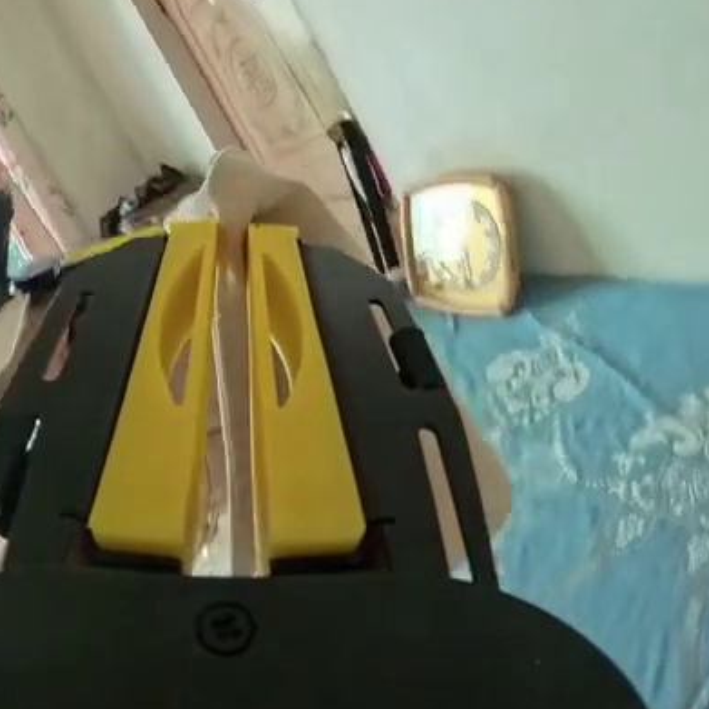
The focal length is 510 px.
The surface at [582, 436] has a depth from the camera of 108.9 centimetres.
By my estimate, the surface at [4, 93] is 295.4 centimetres from the camera.
In the real scene, the surface at [470, 0] and the surface at [582, 436] are separated by 111.7 centimetres, point to point.
From the viewpoint of this photo, the surface at [532, 479] is 106.7 centimetres away.
From the lens, the surface at [165, 127] is about 306.9 centimetres away.
The scene depth at the surface at [606, 115] is 112.8 centimetres.
The camera's distance to the surface at [470, 0] comes out to 115.6 centimetres.
